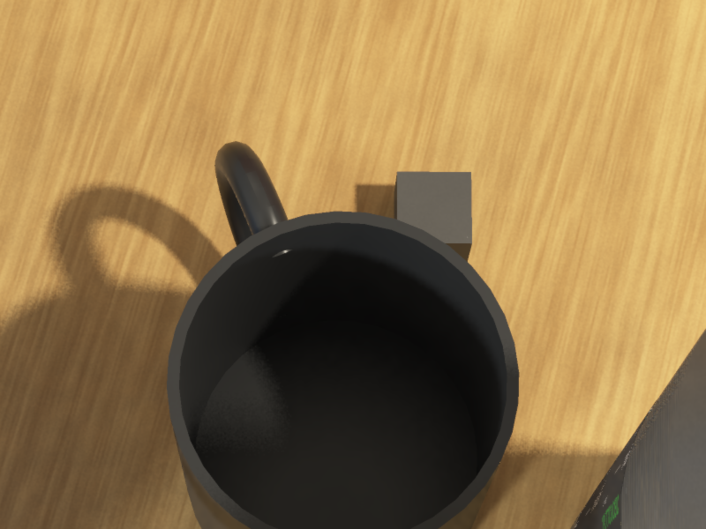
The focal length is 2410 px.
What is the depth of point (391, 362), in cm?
69.0
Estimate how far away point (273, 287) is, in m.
0.64
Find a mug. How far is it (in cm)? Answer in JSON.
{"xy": [337, 371], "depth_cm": 68.9}
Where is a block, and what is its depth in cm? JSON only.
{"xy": [437, 205], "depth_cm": 68.5}
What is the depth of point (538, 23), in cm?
72.3
